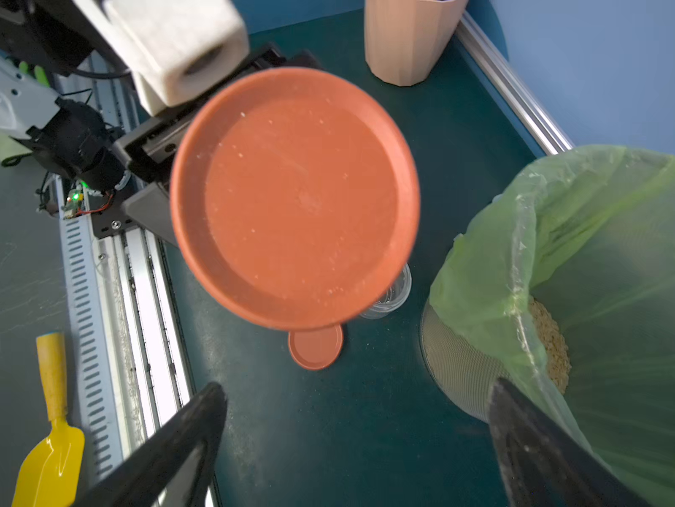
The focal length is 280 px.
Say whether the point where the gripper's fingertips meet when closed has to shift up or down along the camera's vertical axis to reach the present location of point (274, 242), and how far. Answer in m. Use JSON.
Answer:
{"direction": "up", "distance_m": 0.048}

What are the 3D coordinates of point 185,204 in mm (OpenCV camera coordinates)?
(-43, -13, 82)

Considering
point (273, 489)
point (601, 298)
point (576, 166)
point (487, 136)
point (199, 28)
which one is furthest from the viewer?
point (487, 136)

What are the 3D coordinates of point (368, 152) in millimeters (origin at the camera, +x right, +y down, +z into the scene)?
(10, -29, 86)

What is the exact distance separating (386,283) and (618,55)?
586mm

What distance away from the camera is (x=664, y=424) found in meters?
0.28

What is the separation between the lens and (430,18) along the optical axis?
1.477ft

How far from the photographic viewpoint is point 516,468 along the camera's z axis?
8.3 cm

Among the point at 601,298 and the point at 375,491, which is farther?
the point at 375,491

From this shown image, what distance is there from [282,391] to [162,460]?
0.38 m

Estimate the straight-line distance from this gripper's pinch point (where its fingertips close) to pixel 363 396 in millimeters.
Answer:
362

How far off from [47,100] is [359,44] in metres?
0.58

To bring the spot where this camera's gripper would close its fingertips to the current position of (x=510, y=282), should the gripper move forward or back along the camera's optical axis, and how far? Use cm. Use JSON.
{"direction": "forward", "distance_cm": 9.7}

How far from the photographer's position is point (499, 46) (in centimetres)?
56.4

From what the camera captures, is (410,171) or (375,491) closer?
(410,171)

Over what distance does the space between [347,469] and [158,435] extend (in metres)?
0.40

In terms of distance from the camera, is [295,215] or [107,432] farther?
[107,432]

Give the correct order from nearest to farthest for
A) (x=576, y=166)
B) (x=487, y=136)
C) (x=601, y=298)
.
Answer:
(x=576, y=166) → (x=601, y=298) → (x=487, y=136)

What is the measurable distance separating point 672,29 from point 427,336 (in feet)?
1.65

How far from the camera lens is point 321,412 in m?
0.42

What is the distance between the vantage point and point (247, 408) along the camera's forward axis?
417 mm

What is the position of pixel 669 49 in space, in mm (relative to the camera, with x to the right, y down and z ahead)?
(443, -253, 342)

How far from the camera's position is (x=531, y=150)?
56.7 cm

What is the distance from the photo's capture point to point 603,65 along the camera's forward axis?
41.4cm

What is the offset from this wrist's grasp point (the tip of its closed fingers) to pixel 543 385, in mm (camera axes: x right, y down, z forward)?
(121, 29, 74)

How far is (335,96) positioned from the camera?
0.08m

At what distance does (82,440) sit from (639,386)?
2.235 ft
